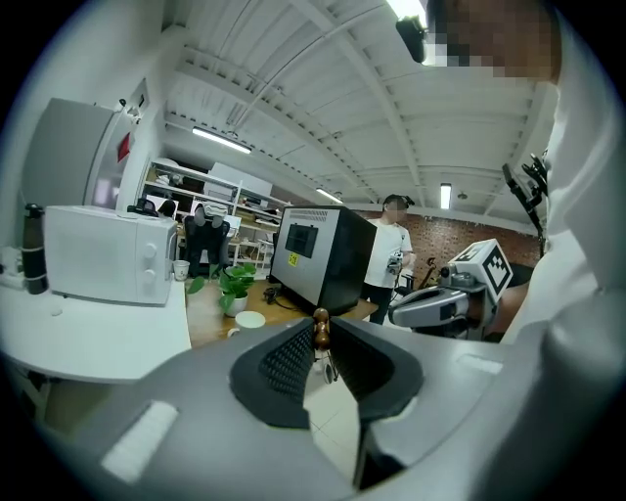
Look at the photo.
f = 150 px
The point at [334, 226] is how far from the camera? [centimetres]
55.9 centimetres, roughly.
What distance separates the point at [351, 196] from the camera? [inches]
184.4 inches from the camera.
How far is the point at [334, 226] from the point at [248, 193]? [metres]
Close to 3.346 metres.
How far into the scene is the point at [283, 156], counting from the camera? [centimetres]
Its depth is about 321.2 centimetres.
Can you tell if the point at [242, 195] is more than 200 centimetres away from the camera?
yes
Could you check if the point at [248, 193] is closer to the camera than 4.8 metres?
yes
